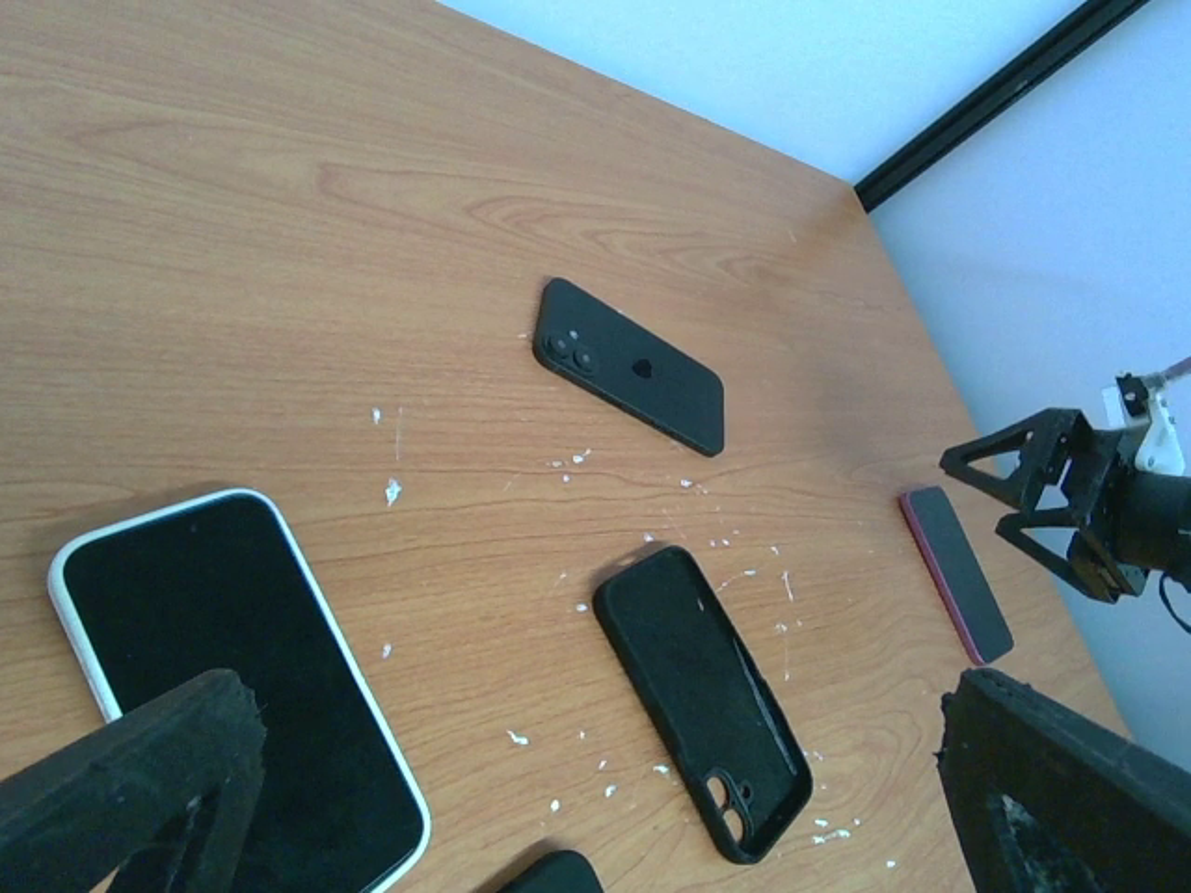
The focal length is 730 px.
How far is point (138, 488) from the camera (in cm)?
26.4
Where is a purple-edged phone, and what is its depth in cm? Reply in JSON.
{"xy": [977, 618], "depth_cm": 58.6}
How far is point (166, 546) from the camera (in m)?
0.250
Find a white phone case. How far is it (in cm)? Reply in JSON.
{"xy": [60, 594], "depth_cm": 22.6}
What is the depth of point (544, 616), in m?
0.346
